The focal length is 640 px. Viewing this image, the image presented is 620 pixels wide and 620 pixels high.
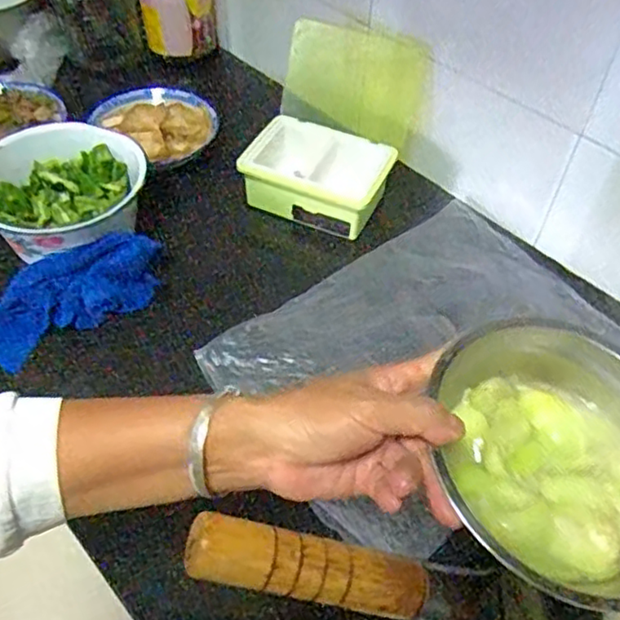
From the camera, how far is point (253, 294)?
2.461 ft

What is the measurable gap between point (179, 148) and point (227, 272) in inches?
8.17

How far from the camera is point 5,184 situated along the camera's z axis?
0.714 m

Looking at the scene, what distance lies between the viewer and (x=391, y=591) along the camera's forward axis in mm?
334

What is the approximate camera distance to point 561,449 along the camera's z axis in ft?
1.261

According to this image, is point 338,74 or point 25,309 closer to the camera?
point 25,309

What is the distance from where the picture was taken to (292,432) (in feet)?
1.061

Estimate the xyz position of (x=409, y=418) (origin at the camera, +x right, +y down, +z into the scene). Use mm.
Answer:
(52, 56, 330)

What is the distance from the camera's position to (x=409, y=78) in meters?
0.823

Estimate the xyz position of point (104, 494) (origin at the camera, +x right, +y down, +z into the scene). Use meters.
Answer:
(-0.108, 0.097, 0.336)

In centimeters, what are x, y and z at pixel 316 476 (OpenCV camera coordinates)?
(0.4, 8.8, 33.7)

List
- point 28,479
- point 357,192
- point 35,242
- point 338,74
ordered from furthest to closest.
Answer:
point 338,74
point 357,192
point 35,242
point 28,479

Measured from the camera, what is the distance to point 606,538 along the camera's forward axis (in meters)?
0.357

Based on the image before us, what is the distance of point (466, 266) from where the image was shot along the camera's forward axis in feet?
2.511

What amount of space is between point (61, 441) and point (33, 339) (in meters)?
0.384

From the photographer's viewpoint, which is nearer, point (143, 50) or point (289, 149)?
point (289, 149)

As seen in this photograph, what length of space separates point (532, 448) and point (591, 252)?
432mm

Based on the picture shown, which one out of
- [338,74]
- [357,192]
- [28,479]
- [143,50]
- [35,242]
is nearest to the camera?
[28,479]

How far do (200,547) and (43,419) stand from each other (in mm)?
109

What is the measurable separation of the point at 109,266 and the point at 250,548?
457 millimetres

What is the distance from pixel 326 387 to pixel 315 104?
0.621m

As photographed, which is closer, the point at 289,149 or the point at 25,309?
the point at 25,309

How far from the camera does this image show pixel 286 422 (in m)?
0.323
